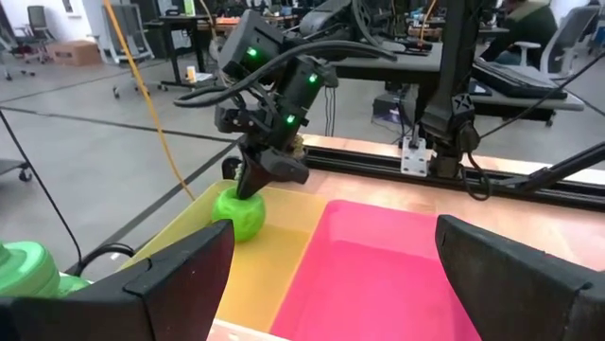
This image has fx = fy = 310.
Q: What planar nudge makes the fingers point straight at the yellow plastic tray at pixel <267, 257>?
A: Left 2.5 in, down 8.1 in.
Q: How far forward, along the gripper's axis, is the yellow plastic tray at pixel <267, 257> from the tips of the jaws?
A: 10.8 in.
